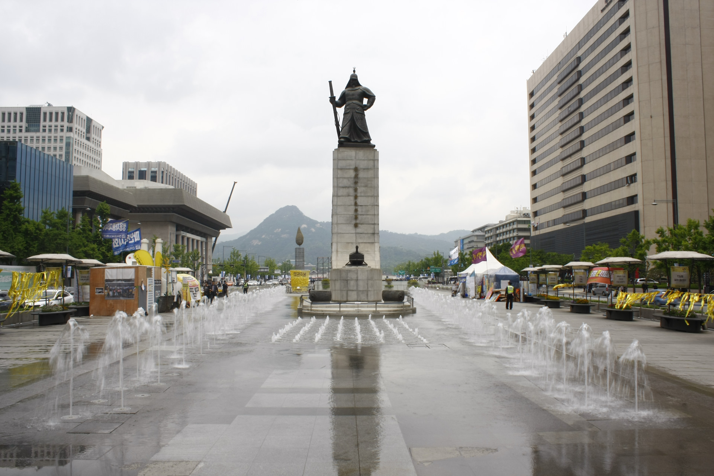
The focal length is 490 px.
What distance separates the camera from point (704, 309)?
24703 mm

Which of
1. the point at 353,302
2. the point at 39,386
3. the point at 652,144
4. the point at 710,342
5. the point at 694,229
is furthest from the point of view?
the point at 652,144

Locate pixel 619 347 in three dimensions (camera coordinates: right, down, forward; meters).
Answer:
(7.29, 3.05, 13.72)

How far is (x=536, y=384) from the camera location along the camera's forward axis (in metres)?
9.20

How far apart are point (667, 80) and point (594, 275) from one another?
47.8m

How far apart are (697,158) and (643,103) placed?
960 centimetres

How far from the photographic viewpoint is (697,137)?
2458 inches

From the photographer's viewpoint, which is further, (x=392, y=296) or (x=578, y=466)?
(x=392, y=296)

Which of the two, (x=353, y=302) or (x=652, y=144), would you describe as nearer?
(x=353, y=302)

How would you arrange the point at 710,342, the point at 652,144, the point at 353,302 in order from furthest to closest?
the point at 652,144, the point at 353,302, the point at 710,342

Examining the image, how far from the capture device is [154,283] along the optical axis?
25562mm

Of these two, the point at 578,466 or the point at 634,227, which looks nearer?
the point at 578,466

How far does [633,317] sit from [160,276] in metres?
24.7

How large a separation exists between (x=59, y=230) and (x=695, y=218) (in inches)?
2708

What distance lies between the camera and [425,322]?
2078 cm

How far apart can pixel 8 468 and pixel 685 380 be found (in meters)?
11.0

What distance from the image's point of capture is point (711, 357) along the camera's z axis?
40.4 feet

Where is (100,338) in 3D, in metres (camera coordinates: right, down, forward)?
(-8.10, 3.18, 15.60)

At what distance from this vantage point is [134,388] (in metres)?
8.84

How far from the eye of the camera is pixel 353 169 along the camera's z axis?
29469mm

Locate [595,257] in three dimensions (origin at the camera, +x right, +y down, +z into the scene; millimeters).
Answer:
(25241, 2023, 52156)

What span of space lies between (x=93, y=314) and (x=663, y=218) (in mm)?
63917

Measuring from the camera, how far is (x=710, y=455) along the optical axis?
5.57 meters
